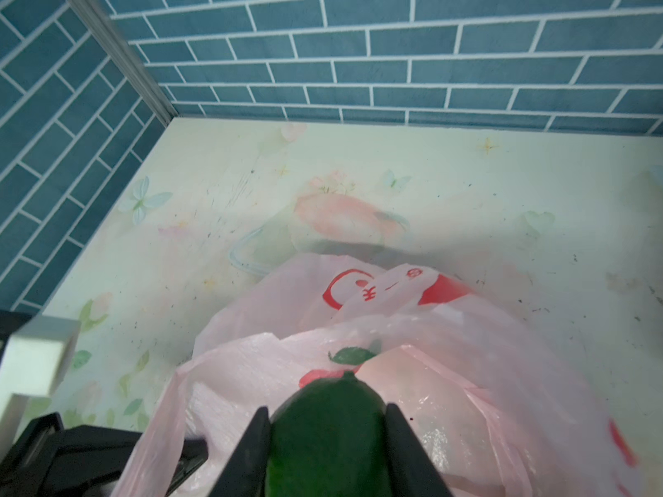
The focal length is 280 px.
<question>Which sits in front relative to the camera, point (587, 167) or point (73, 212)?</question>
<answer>point (587, 167)</answer>
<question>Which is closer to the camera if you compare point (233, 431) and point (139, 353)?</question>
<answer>point (233, 431)</answer>
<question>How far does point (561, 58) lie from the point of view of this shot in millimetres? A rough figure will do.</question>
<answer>382</answer>
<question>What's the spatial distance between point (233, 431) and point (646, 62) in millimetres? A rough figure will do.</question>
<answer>572</answer>
